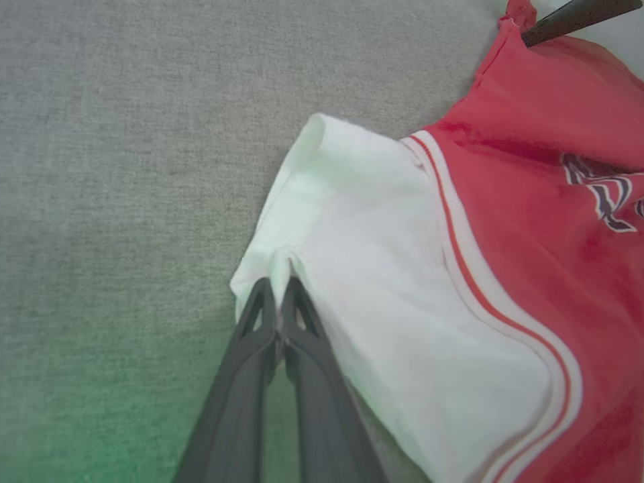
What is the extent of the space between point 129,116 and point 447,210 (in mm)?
134

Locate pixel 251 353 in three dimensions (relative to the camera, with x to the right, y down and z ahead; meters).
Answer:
(-0.016, 0.025, 0.071)

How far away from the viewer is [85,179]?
0.106m

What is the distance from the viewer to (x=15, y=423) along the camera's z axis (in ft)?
0.249

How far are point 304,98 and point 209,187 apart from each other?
0.215 ft

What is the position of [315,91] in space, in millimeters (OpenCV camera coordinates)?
(-3, -71, 158)

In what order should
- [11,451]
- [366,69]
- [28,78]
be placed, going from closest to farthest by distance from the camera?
[11,451]
[28,78]
[366,69]

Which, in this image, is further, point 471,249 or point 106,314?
point 471,249

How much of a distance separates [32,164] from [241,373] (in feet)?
0.347

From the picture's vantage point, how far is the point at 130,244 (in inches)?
4.06

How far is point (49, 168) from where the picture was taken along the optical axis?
0.339 feet

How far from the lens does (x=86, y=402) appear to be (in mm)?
84

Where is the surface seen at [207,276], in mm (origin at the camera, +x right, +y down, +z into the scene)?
(-39, 12, 108)

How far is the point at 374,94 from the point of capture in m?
0.171

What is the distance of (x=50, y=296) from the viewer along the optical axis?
0.090m

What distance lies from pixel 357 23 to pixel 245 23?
7.0 centimetres

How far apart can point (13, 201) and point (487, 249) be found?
0.582 feet

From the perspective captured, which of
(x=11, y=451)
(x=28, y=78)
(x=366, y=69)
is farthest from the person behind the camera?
(x=366, y=69)

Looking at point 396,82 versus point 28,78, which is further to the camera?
point 396,82

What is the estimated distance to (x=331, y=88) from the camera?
163mm

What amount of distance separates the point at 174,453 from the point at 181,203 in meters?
0.080

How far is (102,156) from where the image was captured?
4.37 inches

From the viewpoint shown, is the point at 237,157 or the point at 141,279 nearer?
the point at 141,279
